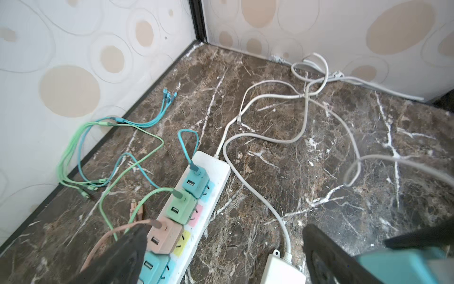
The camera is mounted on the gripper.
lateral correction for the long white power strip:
Left.
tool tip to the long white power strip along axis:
19.2 centimeters.
